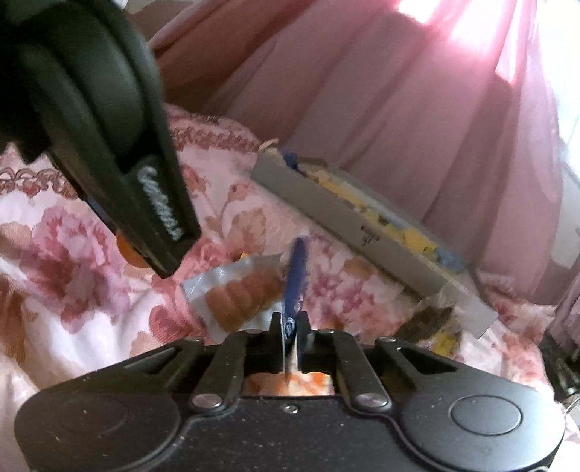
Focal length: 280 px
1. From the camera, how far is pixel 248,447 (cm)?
4cm.
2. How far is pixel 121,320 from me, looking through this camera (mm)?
141mm.
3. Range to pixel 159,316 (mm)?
160mm.
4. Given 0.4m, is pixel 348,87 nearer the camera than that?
No.
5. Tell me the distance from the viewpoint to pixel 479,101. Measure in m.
0.50m.
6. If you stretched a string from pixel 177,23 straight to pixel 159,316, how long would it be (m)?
0.56m.
